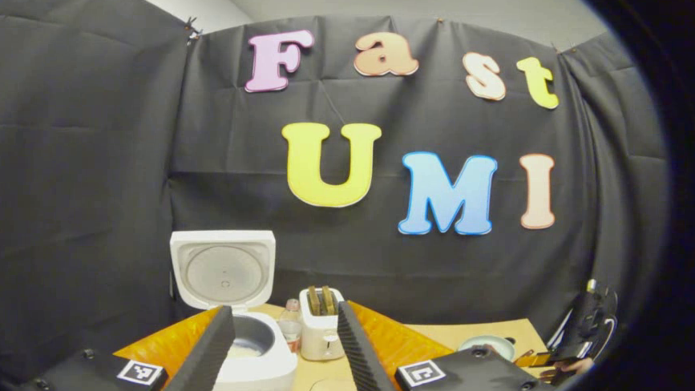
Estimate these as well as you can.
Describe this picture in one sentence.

A two-fingered gripper reaches toward a table with an open white rice cooker and other items, in front of a black cloth with colourful letters on it.

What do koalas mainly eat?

Koalas mainly eat eucalyptus leaves.

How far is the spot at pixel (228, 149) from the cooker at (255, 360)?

86cm

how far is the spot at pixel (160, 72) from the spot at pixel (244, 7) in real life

231cm

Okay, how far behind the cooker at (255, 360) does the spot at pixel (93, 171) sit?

15cm

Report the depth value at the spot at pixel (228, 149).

93cm

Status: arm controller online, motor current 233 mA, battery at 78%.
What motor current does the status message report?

233 mA

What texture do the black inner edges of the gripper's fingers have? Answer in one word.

Ridged

